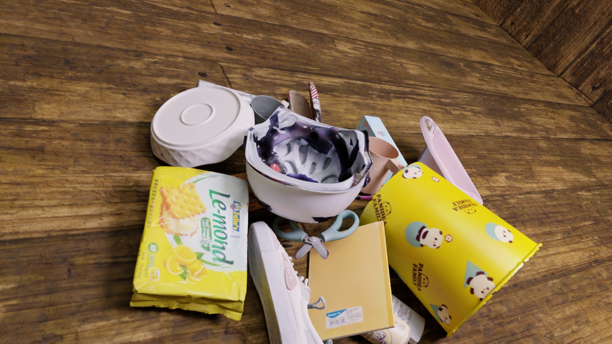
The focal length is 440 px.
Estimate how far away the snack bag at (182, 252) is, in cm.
67.6
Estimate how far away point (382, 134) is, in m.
1.051
